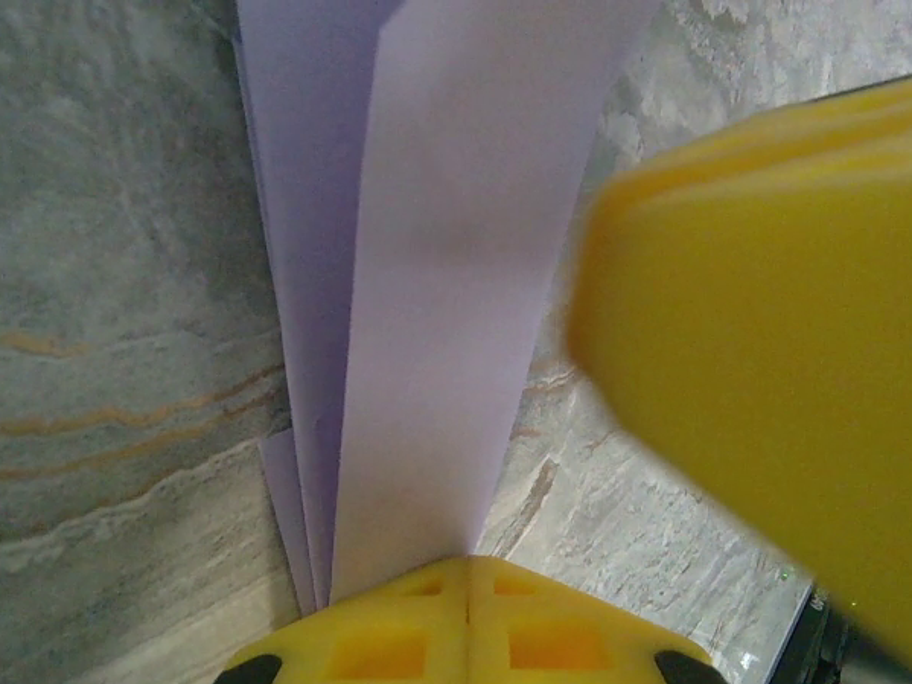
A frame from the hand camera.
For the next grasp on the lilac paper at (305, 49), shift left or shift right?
left
